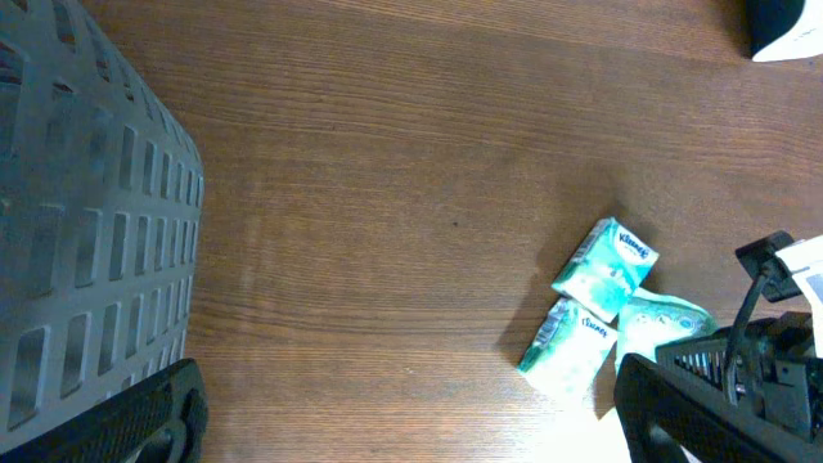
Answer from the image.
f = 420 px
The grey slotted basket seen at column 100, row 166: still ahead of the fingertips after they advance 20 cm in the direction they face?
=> No
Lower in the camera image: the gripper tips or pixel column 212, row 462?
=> Pixel column 212, row 462
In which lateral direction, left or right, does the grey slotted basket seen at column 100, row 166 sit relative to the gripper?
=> Left
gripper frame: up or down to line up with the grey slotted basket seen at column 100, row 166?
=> Up
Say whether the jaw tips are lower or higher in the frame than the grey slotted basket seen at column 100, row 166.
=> Lower
